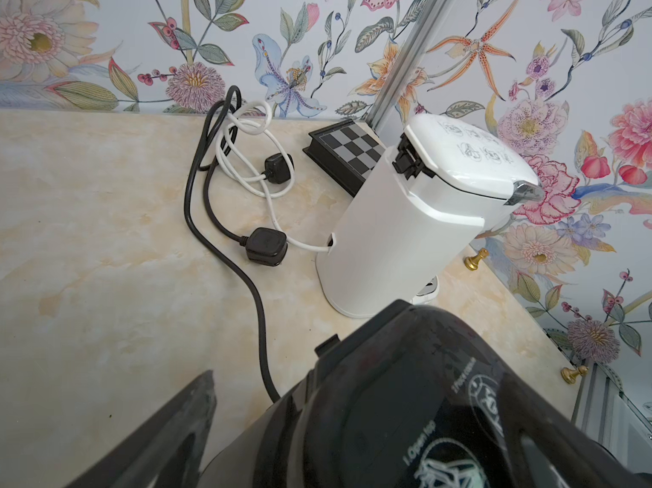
| gripper advance to level with the black plug @ (265,246) | 23.3 centimeters |
| remaining gripper advance to the white machine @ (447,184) | 17.6 centimeters |
| wrist-cam end effector alignment to the white machine | right 7.9 centimeters / up 0.8 centimeters |
| L/R of the black plug @ (265,246) w.r.t. gripper | left |
